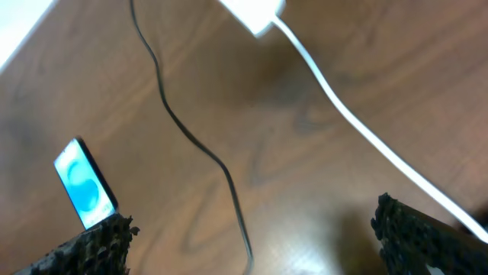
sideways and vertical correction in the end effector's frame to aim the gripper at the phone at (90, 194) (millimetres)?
In the gripper's frame, pointing the fingers straight at the phone at (90, 194) calls for a shift of 252 mm to the left and 184 mm down.

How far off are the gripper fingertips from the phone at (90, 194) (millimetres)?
The phone at (90, 194) is 404 mm away.

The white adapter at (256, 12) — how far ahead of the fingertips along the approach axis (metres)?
The white adapter at (256, 12): 0.295 m.

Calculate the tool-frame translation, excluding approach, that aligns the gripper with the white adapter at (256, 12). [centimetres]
It's 1.8 cm to the right and 8.5 cm up.

